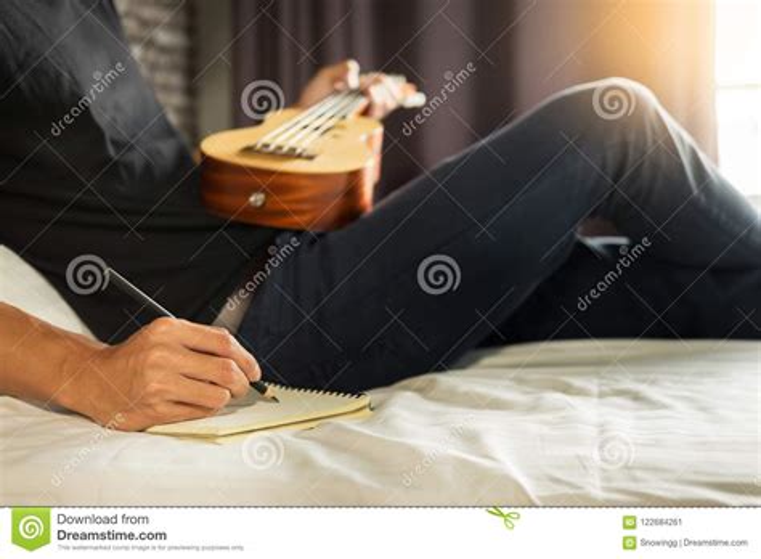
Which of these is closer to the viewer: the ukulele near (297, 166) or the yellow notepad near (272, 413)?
The yellow notepad.
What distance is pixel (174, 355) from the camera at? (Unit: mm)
About 1076 millimeters.
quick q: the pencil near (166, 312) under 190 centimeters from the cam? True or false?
True.
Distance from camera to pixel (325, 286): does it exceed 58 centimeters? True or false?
True.
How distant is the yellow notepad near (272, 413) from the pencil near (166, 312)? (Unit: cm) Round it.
About 12 centimeters.
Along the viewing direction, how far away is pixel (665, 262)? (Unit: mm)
About 1450 millimeters.
